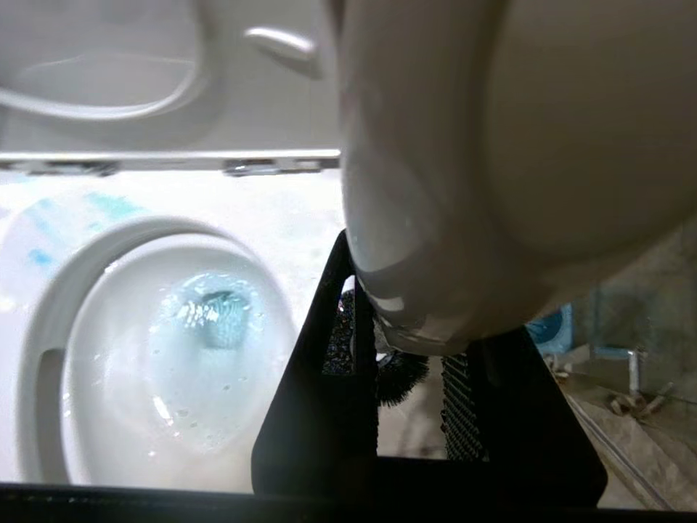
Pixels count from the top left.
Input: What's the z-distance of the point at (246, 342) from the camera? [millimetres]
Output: 627 mm, roughly.
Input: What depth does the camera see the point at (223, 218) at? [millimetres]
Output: About 476 mm.
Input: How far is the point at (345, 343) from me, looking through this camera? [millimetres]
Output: Roughly 93 mm.
